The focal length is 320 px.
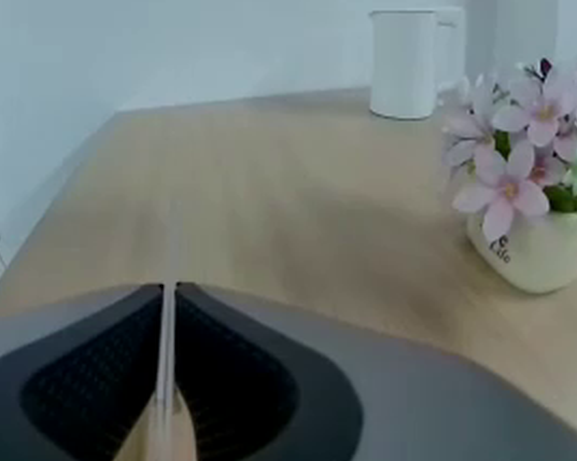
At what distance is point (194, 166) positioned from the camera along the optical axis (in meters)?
0.49

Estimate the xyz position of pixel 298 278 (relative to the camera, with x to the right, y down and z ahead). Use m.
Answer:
(0.009, 0.043, 0.313)

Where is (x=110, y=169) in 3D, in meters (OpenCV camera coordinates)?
(-0.287, -0.090, 0.475)

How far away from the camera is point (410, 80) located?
0.64m

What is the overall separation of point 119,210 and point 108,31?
605mm

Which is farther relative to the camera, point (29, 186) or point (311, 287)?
point (29, 186)

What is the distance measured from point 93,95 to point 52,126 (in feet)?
0.56

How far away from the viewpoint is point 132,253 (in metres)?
0.32

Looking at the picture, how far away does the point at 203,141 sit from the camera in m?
0.59

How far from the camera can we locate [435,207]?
0.41m

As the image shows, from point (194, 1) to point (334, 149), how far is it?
547 mm

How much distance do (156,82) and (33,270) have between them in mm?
677

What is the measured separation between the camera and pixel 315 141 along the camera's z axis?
0.59 m

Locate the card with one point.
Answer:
(166, 339)

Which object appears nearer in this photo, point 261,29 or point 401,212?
point 401,212

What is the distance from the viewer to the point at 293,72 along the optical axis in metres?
0.87

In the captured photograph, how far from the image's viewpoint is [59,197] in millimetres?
397

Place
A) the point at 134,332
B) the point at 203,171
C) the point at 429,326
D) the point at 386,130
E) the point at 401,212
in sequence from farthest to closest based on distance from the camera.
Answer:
the point at 386,130, the point at 203,171, the point at 401,212, the point at 429,326, the point at 134,332
